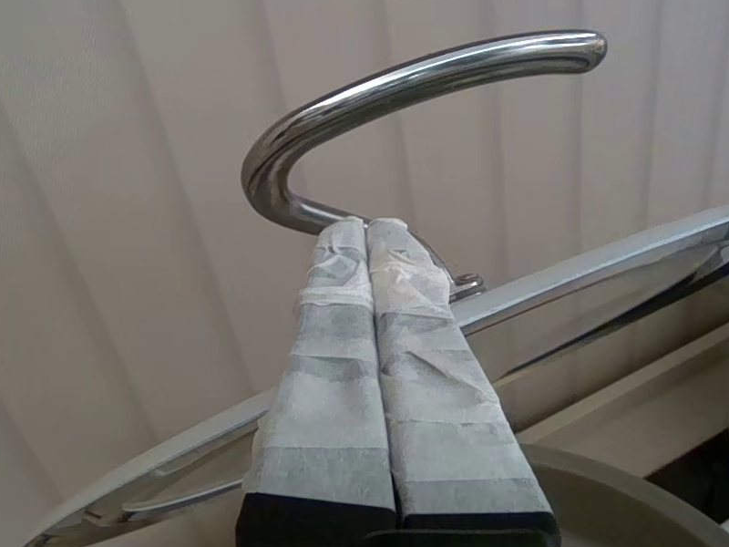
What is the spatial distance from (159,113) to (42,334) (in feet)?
0.490

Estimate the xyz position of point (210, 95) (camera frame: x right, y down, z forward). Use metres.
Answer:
(-0.087, -0.101, 0.330)

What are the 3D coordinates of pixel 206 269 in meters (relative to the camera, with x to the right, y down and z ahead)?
(-0.101, -0.003, 0.374)

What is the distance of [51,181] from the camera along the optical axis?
30.9 centimetres

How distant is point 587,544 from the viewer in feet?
1.414

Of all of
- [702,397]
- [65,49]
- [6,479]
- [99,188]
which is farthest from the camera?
[702,397]

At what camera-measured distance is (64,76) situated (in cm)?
29.2

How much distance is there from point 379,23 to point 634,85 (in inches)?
8.96

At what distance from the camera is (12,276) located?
320mm

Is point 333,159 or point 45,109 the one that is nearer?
point 45,109

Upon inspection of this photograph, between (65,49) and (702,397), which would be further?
(702,397)

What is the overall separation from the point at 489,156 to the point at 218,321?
8.91 inches

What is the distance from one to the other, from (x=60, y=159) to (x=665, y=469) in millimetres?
528

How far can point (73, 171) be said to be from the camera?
31.3cm

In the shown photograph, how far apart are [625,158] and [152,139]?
37.6cm

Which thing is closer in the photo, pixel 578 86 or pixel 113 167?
pixel 113 167

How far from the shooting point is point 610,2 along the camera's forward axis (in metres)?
0.430

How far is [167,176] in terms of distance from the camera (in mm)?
338

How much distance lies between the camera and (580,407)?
57.3 cm

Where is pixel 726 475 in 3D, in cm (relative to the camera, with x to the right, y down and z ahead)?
(30.1, 16.9, 51.9)

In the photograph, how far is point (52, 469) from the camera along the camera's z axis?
1.252 feet

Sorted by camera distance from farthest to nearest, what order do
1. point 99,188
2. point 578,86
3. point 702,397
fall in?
1. point 702,397
2. point 578,86
3. point 99,188

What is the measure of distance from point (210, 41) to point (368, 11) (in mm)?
98
